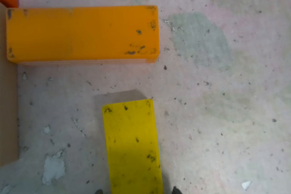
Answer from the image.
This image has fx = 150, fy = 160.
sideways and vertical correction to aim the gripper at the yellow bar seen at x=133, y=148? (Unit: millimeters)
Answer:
2 millimeters left and 31 millimeters up in the gripper's own frame.
